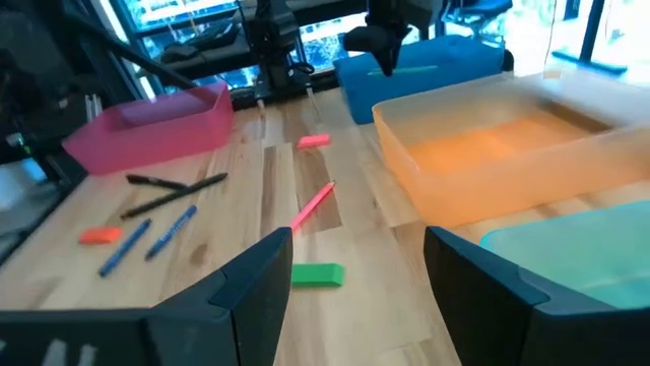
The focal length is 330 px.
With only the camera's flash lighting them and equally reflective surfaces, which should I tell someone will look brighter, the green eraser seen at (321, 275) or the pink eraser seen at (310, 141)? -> The green eraser
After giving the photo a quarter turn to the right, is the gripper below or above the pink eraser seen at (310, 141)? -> Below
